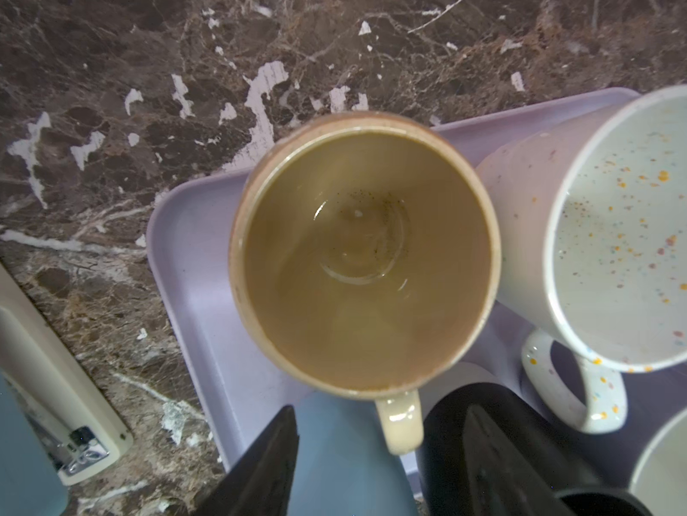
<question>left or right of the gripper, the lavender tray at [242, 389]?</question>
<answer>left</answer>
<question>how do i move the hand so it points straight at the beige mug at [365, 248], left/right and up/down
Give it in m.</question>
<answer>0.006 m left and 0.020 m up</answer>
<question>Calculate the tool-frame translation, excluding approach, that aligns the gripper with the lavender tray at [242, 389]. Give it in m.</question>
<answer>0.085 m left and 0.064 m down</answer>
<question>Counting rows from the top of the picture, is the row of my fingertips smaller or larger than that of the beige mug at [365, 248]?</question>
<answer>larger</answer>
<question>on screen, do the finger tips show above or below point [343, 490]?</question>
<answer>above</answer>
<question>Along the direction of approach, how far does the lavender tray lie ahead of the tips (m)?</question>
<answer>approximately 0.068 m</answer>
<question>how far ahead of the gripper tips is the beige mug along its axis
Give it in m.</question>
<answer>approximately 0.085 m</answer>
